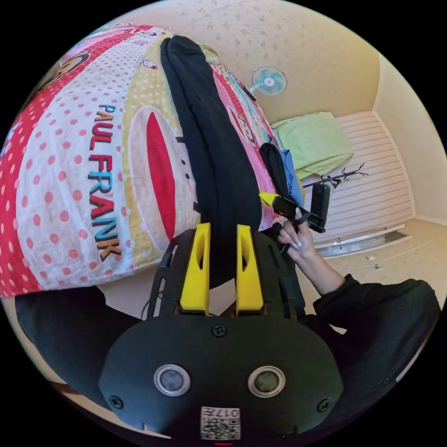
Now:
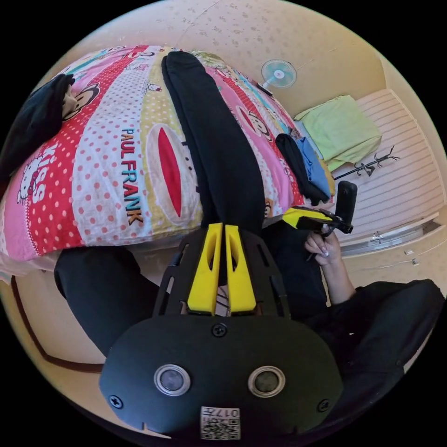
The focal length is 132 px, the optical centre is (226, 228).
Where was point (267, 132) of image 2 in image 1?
[252, 139]
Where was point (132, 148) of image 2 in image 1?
[109, 134]
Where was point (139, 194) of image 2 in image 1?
[115, 214]
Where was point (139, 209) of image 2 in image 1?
[116, 237]
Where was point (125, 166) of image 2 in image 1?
[95, 164]
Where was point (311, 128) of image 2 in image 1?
[285, 138]
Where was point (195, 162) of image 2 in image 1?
[196, 167]
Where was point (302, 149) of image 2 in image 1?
[284, 161]
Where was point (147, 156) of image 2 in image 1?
[130, 150]
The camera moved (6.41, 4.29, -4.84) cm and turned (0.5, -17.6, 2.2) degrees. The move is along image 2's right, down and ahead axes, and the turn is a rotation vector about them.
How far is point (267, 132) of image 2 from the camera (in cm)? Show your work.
In image 1: (252, 139)
Lens distortion: too large to triangulate
Depth by eye ≈ 50.0 cm
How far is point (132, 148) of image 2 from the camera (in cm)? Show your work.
In image 1: (109, 134)
Lens distortion: too large to triangulate
Depth by eye ≈ 16.7 cm
